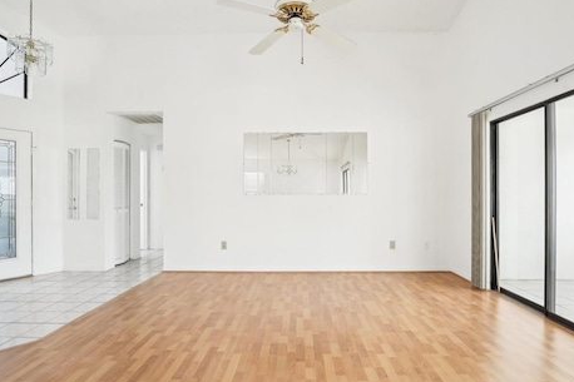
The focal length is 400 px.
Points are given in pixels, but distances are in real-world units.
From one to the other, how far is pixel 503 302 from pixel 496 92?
2.33 metres

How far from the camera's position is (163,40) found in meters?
6.17

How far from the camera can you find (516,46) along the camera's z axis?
400 cm

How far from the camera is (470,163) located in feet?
17.3

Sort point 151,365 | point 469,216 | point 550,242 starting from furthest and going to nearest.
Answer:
point 469,216
point 550,242
point 151,365

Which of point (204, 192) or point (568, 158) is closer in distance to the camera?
point (568, 158)

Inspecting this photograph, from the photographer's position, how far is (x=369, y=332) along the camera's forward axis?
337cm

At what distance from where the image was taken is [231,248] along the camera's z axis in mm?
6081

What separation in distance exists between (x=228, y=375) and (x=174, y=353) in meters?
0.58

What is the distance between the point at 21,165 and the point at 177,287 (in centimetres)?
289

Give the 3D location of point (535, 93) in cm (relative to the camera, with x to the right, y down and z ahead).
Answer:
(246, -96, 389)

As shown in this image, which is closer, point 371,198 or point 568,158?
point 568,158

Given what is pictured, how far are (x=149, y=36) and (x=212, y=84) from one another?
3.99 ft

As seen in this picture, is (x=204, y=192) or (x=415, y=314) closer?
(x=415, y=314)

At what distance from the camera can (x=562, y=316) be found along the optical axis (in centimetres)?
360

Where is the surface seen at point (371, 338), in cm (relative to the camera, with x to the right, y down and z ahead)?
(69, 120, 322)

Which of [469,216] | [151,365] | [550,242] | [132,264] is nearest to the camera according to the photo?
[151,365]

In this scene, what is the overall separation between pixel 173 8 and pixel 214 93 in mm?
1269

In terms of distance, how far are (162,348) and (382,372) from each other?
164 cm

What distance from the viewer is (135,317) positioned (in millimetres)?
3860

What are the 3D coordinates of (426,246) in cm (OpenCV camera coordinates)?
(211, 83, 599)

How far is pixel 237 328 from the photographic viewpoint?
3.51 meters

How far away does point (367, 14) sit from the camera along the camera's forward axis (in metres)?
5.52
